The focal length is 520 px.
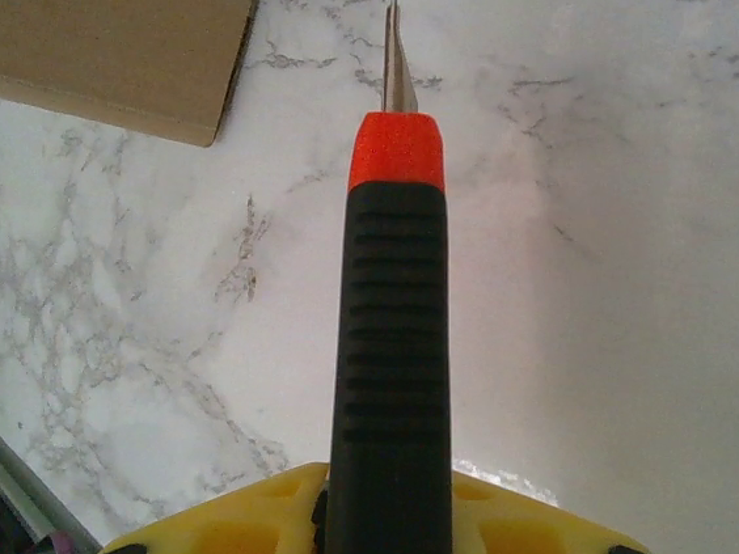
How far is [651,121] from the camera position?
0.307 feet

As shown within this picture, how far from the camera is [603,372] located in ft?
0.325

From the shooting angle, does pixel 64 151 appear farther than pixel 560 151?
Yes

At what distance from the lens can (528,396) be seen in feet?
0.358

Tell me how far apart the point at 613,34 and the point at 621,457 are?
81mm

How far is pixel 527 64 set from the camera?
10.9 cm

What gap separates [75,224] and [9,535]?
24.7 centimetres

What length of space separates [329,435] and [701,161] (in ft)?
0.375

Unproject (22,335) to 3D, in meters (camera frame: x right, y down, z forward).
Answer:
(-0.238, 0.041, 0.353)

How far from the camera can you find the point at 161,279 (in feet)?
0.715

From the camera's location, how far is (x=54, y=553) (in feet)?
0.943

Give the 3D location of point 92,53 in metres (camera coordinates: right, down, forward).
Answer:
(-0.078, -0.063, 0.147)

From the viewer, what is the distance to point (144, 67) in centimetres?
15.8

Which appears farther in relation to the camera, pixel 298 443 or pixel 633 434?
pixel 298 443

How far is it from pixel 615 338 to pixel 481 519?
0.047 meters

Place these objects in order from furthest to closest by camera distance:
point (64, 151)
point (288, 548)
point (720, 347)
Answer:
point (64, 151), point (720, 347), point (288, 548)

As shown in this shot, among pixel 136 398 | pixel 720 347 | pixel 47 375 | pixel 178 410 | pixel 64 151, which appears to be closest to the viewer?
pixel 720 347

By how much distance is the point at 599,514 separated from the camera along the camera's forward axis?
0.325 feet

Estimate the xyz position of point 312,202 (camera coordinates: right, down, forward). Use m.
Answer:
(-0.017, -0.022, 0.155)

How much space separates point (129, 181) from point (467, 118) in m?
0.179

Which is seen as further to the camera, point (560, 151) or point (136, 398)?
point (136, 398)

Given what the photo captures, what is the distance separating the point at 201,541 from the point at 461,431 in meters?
0.069

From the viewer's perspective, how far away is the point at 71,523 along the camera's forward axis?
0.300m
